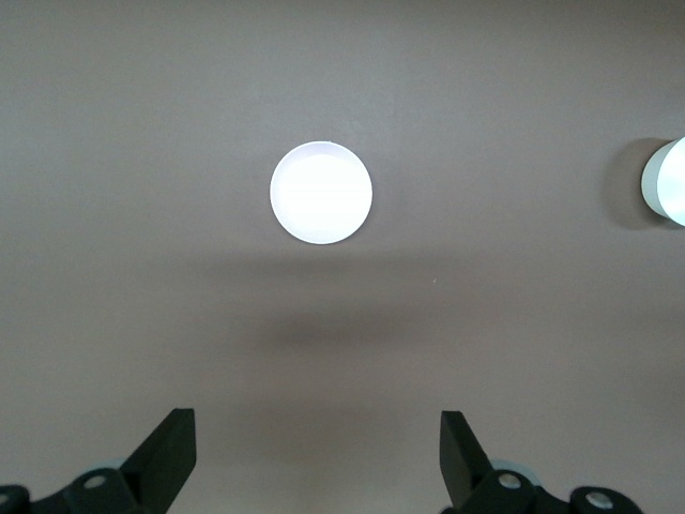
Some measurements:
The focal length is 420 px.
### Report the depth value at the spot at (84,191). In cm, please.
51.8 cm

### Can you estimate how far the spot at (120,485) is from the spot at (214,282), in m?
0.459 m

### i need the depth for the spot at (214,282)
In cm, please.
54.5 cm

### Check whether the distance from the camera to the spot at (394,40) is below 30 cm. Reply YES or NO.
NO

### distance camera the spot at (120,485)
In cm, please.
10.2 cm

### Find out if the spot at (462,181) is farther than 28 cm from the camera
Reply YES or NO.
YES

